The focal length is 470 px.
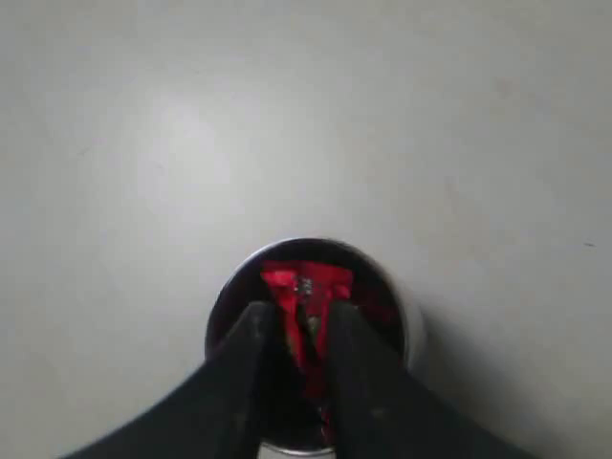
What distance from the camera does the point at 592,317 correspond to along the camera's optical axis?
194 mm

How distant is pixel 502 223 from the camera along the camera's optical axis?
0.708ft

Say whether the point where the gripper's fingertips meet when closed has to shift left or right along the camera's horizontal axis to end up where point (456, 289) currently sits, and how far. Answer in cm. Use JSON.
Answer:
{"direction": "right", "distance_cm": 6.9}

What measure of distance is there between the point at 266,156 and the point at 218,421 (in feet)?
0.675

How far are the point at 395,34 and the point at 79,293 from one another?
23.0cm

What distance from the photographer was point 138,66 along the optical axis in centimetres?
31.3

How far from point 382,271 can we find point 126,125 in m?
0.215

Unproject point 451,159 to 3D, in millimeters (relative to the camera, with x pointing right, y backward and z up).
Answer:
(72, -232, 25)

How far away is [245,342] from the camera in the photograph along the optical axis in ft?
0.304

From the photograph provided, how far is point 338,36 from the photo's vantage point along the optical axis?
27.4 centimetres

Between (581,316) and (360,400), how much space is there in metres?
0.160

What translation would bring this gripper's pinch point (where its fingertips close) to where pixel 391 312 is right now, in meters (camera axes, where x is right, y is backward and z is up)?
(0.027, -0.024, 0.001)

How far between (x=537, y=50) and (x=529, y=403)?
16.5cm

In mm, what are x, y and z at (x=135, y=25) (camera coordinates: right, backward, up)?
(-116, -326, 127)

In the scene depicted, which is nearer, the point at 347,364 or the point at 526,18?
the point at 347,364

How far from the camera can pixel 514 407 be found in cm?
19.3

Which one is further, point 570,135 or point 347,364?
point 570,135

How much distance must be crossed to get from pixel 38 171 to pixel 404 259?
24.1 cm

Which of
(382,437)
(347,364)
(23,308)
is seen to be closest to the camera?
(382,437)

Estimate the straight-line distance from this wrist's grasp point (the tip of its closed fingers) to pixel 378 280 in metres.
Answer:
0.038

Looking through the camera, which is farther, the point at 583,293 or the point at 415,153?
the point at 415,153

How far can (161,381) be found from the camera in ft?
0.789

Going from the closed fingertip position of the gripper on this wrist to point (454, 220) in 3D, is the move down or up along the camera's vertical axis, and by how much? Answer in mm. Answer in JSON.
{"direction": "up", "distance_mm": 27}

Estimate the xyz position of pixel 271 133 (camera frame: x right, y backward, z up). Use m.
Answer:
(-0.019, -0.267, 0.044)

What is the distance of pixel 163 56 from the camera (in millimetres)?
309

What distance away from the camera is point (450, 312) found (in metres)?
0.211

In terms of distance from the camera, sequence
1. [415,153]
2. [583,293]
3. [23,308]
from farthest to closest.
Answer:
[23,308] → [415,153] → [583,293]
